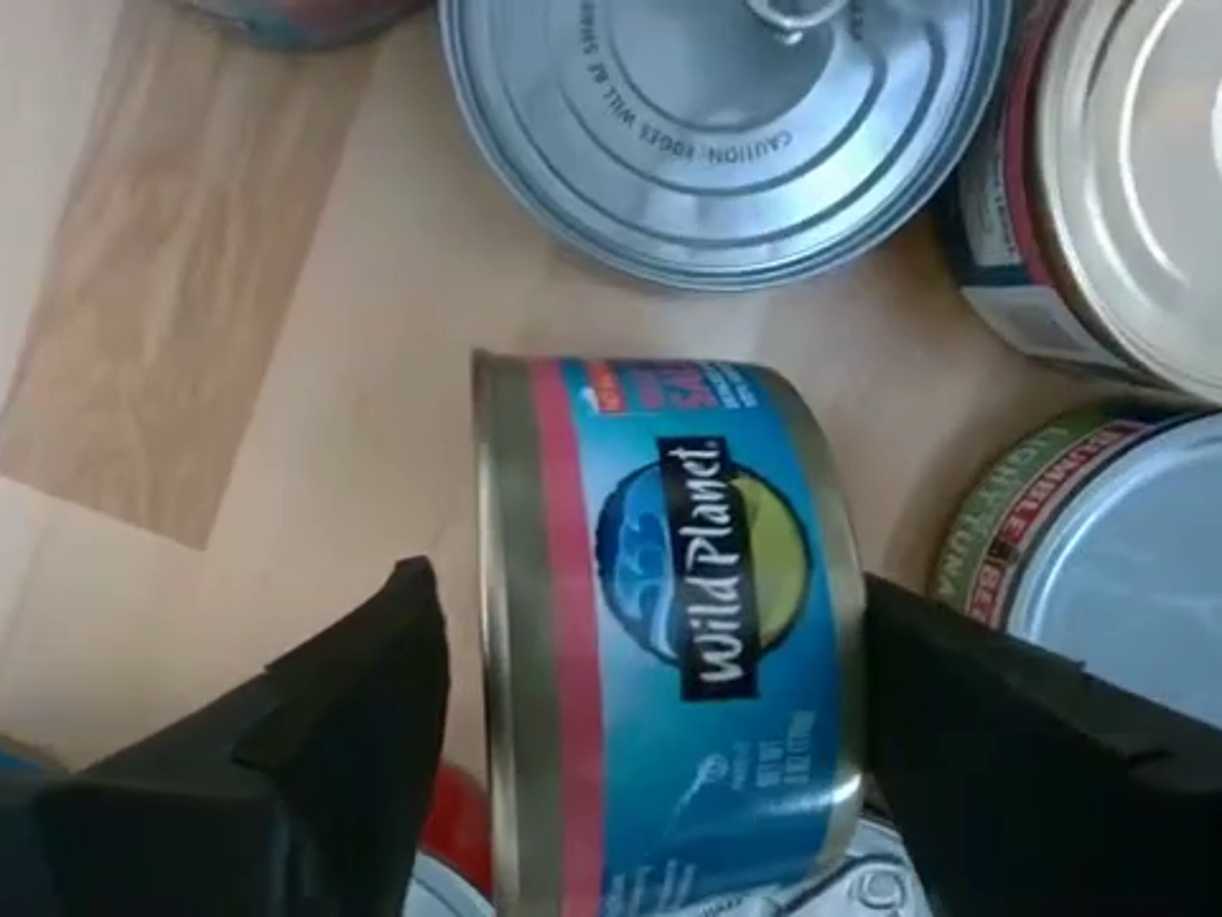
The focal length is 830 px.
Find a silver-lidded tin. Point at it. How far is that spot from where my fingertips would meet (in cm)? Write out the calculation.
Where the fingertips would meet: at (650, 605), depth ≈ 10.9 cm
Silver-lidded tin: at (719, 141), depth ≈ 13.0 cm
Forward = object depth − fingertip depth = 13.0 − 10.9 = 2.1 cm
Right of the fingertips ≈ 1.3 cm
Down from the fingertips ≈ -6.9 cm
Distance = √(forward² + right² + down²) = √(2.1² + 1.3² + (-6.9)²) = 7.3 cm
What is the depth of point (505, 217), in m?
0.16
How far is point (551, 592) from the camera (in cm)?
9.1
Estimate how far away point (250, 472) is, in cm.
16.8
